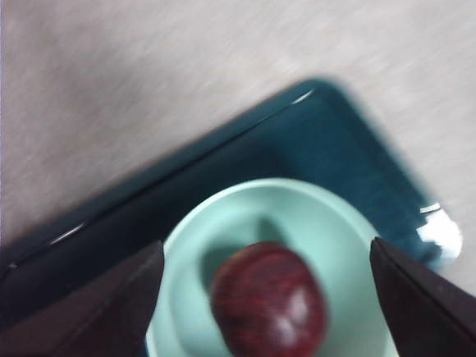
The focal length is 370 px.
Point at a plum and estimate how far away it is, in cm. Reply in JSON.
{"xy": [268, 308], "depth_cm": 17.8}
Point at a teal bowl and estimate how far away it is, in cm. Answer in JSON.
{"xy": [296, 213], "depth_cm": 21.4}
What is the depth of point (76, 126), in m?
0.24
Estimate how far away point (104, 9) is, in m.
0.27
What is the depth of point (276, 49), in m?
0.29
